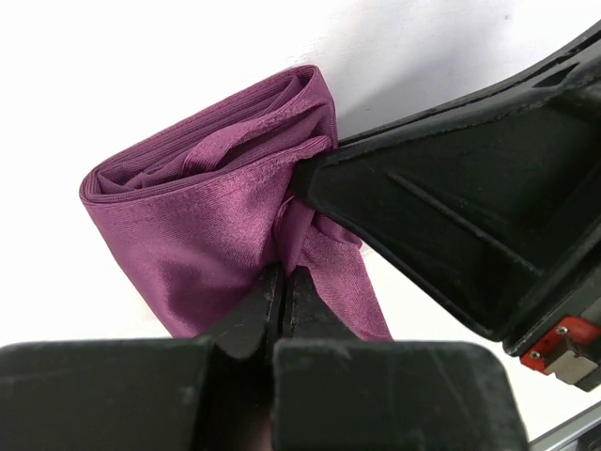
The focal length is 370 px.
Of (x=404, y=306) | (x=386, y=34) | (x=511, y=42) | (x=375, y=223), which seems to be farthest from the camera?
(x=404, y=306)

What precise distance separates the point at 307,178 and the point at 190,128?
0.041 meters

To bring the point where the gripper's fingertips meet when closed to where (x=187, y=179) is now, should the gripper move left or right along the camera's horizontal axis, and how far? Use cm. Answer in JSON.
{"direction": "left", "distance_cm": 2.9}

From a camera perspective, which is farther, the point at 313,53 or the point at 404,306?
the point at 404,306

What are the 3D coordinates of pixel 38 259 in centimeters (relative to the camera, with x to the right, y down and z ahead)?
(-8.9, 1.0, 12.2)

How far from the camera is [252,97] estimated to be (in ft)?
0.392

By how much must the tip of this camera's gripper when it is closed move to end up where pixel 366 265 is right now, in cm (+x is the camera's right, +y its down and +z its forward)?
(3.6, 0.0, 2.6)

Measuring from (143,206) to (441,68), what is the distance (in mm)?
124

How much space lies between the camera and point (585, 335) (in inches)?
3.30

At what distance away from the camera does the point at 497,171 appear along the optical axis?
0.085 m

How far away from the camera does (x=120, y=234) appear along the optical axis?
114 millimetres

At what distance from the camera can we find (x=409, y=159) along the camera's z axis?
0.097 metres

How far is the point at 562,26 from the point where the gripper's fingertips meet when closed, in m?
0.158

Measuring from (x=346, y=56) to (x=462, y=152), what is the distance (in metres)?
0.064

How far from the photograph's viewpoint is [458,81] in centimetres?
15.1

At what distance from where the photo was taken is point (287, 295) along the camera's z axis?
0.114 metres

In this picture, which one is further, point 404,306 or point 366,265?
point 404,306

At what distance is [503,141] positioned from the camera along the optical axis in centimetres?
8.1

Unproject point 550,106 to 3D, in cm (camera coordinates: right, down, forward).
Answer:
(4.9, -2.5, 7.3)

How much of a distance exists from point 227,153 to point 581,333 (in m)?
0.106

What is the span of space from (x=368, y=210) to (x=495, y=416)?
0.082 meters

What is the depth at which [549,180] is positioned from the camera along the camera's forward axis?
0.080m

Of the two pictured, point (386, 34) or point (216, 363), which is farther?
point (386, 34)

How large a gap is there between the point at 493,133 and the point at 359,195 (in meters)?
0.039

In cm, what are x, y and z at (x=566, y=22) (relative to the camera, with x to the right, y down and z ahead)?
(11.4, -9.0, 15.8)

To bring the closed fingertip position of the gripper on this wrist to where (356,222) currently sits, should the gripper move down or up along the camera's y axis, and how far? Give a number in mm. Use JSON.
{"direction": "up", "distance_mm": 19}

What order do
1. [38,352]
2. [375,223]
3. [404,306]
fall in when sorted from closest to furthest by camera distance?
[38,352], [375,223], [404,306]
